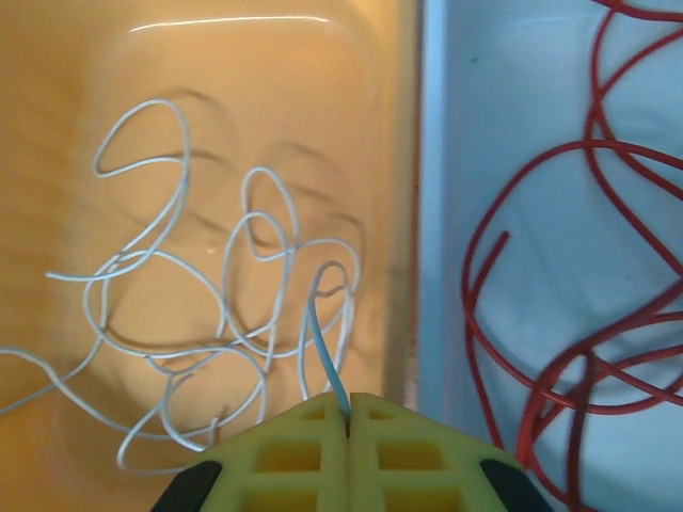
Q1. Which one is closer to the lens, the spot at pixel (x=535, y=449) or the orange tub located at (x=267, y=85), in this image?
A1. Of the two, the spot at pixel (x=535, y=449) and the orange tub located at (x=267, y=85), the one nearest the camera is the spot at pixel (x=535, y=449).

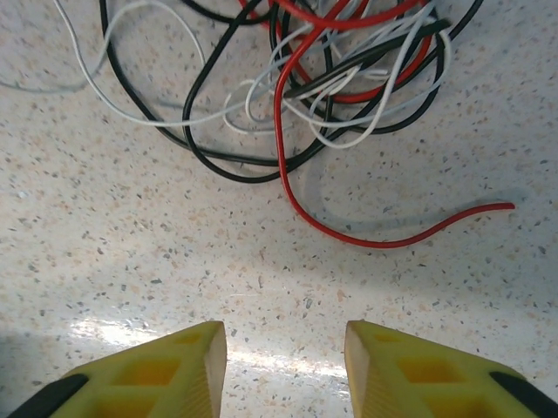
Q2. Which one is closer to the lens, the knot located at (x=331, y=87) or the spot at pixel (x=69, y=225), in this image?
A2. Of the two, the knot located at (x=331, y=87) and the spot at pixel (x=69, y=225), the one nearest the camera is the knot located at (x=331, y=87).

